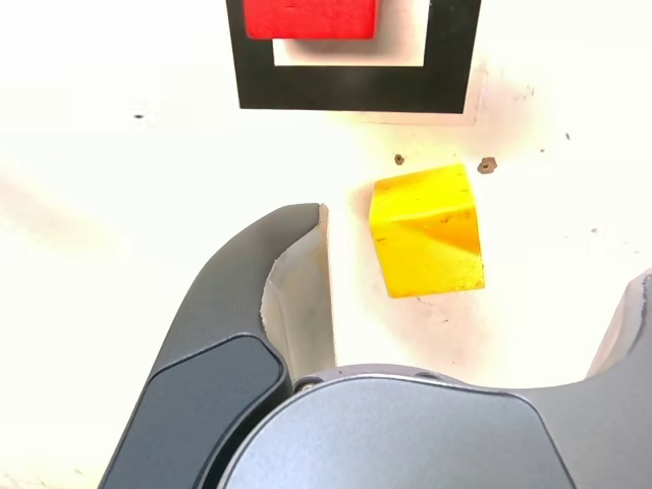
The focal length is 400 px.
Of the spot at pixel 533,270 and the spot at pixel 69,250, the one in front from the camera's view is the spot at pixel 533,270.
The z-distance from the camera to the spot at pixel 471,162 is 7.0 inches.
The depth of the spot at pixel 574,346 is 8.8 inches.
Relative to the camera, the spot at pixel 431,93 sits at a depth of 6.5 inches.
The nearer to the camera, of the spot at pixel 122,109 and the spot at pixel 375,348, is the spot at pixel 122,109.
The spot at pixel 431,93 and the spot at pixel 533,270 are 4.1 inches apart.
